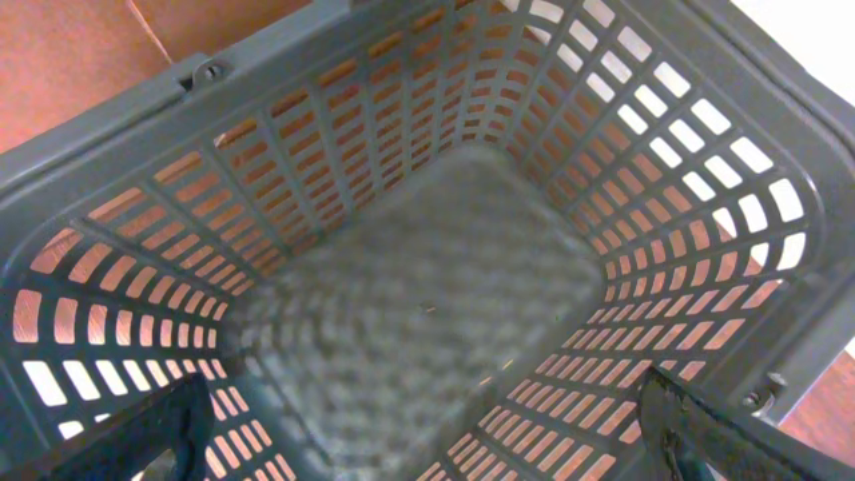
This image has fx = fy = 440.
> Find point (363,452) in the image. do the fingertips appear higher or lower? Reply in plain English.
The fingertips are higher in the image.
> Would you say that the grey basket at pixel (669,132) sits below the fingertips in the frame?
No.
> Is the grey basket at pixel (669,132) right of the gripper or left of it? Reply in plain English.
Right, no doubt.
